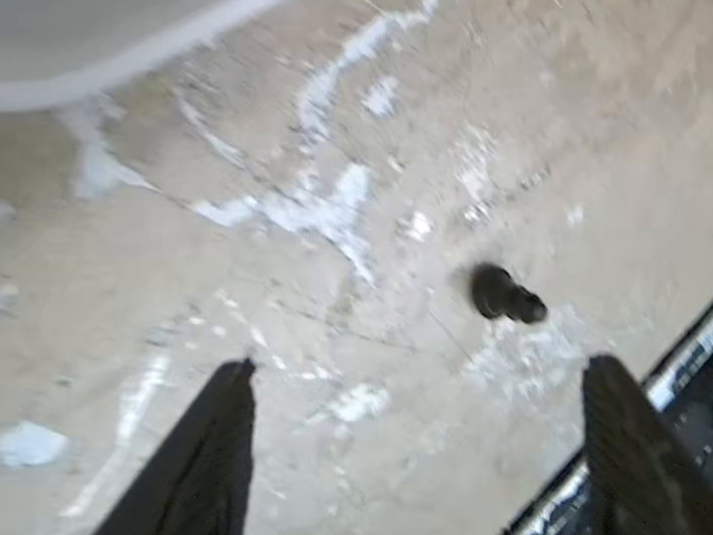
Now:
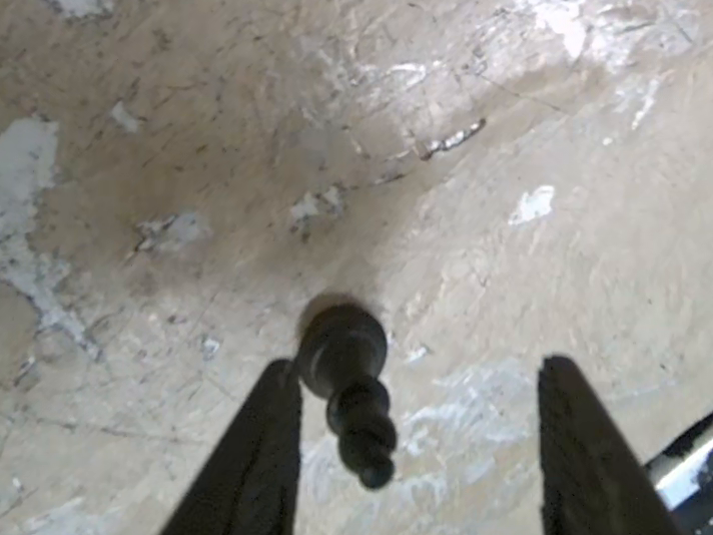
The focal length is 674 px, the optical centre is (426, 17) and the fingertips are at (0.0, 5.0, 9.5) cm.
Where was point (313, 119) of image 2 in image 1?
[474, 167]
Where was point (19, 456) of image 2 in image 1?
[341, 355]
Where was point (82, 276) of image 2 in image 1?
[374, 249]
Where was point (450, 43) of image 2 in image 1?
[531, 129]
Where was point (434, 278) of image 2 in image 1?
[530, 255]
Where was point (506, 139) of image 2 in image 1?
[559, 179]
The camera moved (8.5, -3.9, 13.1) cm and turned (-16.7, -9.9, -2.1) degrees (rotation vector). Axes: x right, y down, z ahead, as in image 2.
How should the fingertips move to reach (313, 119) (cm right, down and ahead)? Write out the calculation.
Match in image 1: (474, 167)
Lens distortion: small
With the camera's turn undone = (474, 167) rotated by (16.7, 9.9, 2.1) degrees = (590, -27)
Parallax in x = 590 − 313 = 277 px
Pixels from centre = 590 − 426 = 164 px
Depth = (focal length × move right − pixels from centre × move ahead) ÷ parallax = (674 × 8.5 − 164 × 13.1) ÷ 277 = (5729 − 2148.4) ÷ 277 = 3580.6 ÷ 277 = 12.9 cm
Right of the camera ≈ -2.2 cm
Down from the camera ≈ 1.8 cm
From the fingertips = (right, down, depth) − fingertips = (-2.2, 1.8, 12.9) − (0.0, 5.0, 9.5) = (-2.2, -3.2, 3.4) cm
Between the fingers? no
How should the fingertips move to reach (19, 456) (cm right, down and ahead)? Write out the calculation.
Match in image 1: (341, 355)
Lens distortion: small
With the camera's turn undone = (341, 355) rotated by (16.7, 9.9, 2.1) degrees = (453, 132)
Parallax in x = 453 − 19 = 434 px
Pixels from centre = 453 − 426 = 27 px
Depth = (focal length × move right − pixels from centre × move ahead) ÷ parallax = (674 × 8.5 − 27 × 13.1) ÷ 434 = (5729 − 353.7) ÷ 434 = 5375.3 ÷ 434 = 12.4 cm
Right of the camera ≈ -7.5 cm
Down from the camera ≈ 7.6 cm
From the fingertips = (right, down, depth) − fingertips = (-7.5, 7.6, 12.4) − (0.0, 5.0, 9.5) = (-7.5, 2.6, 2.9) cm
Between the fingers? no
